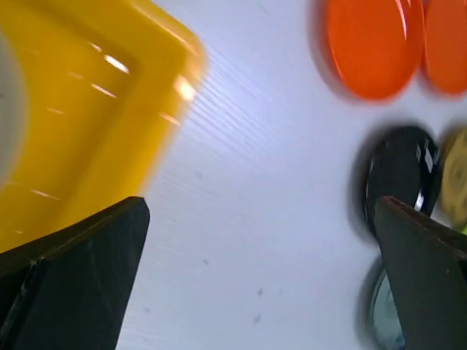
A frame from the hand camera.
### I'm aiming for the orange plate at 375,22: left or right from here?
right

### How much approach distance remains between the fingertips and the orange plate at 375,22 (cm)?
26.8

